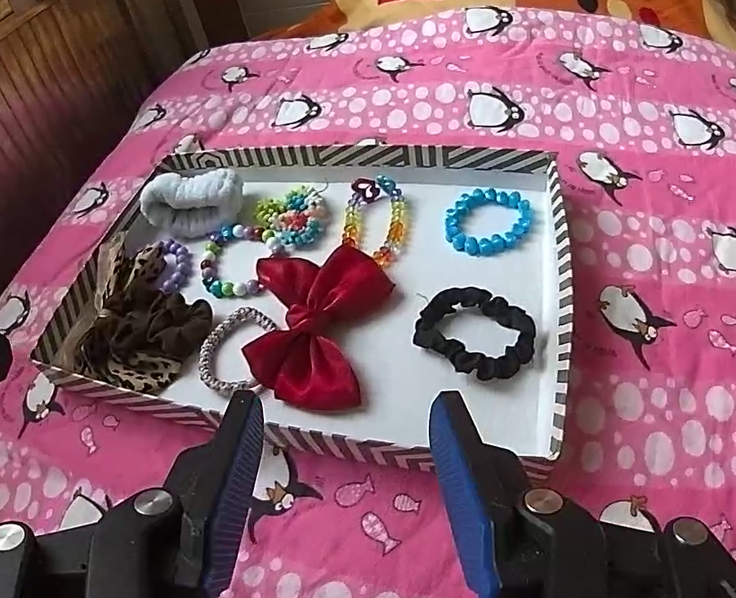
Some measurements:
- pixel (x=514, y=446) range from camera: 25 cm
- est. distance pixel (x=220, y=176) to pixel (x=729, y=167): 43 cm
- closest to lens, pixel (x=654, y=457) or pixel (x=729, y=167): Pixel (x=654, y=457)
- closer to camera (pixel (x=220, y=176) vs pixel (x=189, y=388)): Pixel (x=189, y=388)
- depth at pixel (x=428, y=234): 35 cm
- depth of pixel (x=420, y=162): 37 cm
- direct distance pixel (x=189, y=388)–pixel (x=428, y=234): 19 cm
